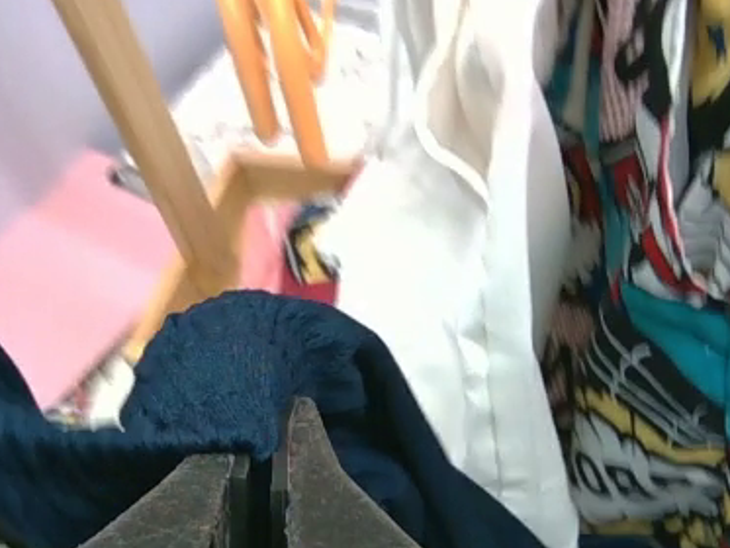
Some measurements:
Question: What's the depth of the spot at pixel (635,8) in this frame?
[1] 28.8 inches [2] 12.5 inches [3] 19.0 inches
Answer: 2

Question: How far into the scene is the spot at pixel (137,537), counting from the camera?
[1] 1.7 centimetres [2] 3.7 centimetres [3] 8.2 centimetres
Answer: 3

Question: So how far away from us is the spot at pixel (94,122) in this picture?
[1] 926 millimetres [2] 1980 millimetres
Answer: 1

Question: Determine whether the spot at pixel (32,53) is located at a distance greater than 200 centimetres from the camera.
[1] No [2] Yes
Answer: 1

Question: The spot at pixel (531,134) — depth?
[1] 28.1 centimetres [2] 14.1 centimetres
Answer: 1

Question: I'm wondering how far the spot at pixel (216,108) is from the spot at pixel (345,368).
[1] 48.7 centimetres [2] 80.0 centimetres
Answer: 2

